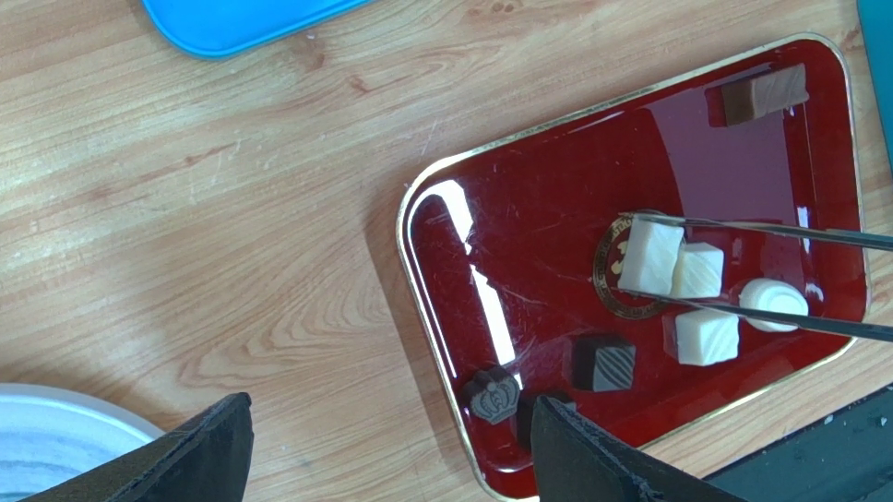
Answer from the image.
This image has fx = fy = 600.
In the camera's view, shifting the gripper which way, left or right, would narrow the sideways gap to the white cube @ x=650, y=256?

Right.

To move the white cube @ x=650, y=256 farther from the frame's centre, would a right or left pan of the camera help?

Left.

